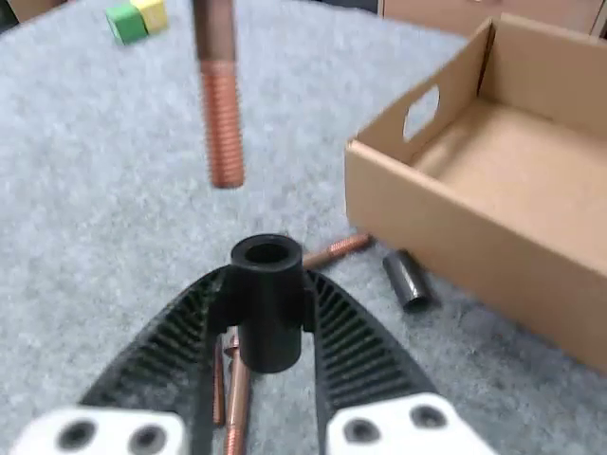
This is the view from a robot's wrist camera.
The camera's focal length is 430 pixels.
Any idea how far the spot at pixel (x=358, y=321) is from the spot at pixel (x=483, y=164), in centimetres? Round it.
25 centimetres
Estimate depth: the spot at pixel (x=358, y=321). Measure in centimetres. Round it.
11 centimetres
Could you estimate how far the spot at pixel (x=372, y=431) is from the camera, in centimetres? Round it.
8 centimetres
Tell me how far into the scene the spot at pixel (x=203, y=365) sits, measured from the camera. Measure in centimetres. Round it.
10 centimetres
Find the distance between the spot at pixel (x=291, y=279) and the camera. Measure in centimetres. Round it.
12 centimetres
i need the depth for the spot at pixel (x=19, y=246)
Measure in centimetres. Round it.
32 centimetres
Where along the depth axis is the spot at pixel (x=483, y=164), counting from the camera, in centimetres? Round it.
32 centimetres
